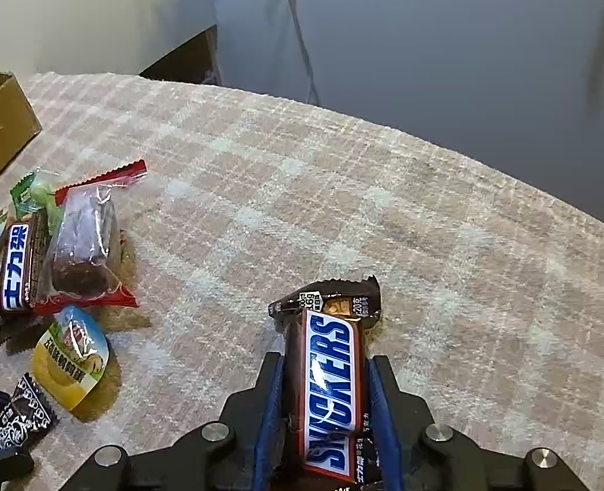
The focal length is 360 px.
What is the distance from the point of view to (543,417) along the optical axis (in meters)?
0.103

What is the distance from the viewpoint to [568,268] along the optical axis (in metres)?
0.137

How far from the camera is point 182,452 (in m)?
0.066

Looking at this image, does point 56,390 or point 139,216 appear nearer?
point 56,390

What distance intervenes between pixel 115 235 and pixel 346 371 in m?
0.112

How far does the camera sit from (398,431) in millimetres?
75

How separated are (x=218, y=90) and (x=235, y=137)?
63 mm

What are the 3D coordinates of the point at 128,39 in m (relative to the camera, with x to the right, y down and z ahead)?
(-0.303, -0.363, 0.488)

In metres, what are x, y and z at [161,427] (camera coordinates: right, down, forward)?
(-0.056, 0.069, 0.116)

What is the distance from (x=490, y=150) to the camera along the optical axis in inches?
21.70

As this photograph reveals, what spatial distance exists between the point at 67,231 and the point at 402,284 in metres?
0.148

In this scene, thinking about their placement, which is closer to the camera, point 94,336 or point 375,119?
point 94,336

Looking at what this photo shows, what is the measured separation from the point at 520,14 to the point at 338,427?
1.803ft

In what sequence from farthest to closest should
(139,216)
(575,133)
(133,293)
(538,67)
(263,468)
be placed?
(575,133) → (538,67) → (139,216) → (133,293) → (263,468)

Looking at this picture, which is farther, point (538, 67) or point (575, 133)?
point (575, 133)

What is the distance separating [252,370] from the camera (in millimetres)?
127

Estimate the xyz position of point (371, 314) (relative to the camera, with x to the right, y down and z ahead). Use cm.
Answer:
(2.5, 2.4, 12.2)

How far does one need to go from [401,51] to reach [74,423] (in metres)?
0.618

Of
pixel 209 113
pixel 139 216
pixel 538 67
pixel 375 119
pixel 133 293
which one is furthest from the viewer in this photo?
pixel 375 119

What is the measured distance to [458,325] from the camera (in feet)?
0.425

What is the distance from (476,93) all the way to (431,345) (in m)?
0.519

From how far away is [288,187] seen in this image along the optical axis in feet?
0.576

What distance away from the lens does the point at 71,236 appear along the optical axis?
0.432ft
